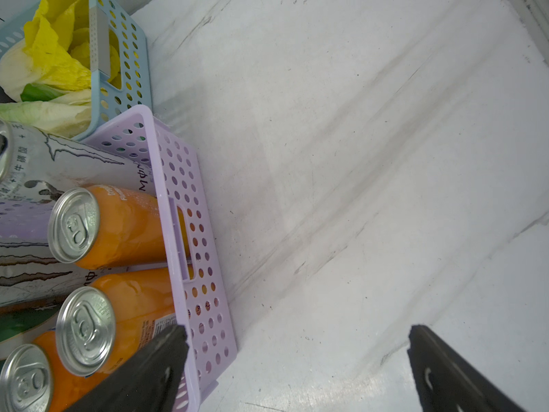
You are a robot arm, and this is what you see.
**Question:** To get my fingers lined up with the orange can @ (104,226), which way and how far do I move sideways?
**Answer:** 146 mm left.

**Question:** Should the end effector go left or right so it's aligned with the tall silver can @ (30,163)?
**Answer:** Left.

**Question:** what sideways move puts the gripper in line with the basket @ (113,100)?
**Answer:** 206 mm left.

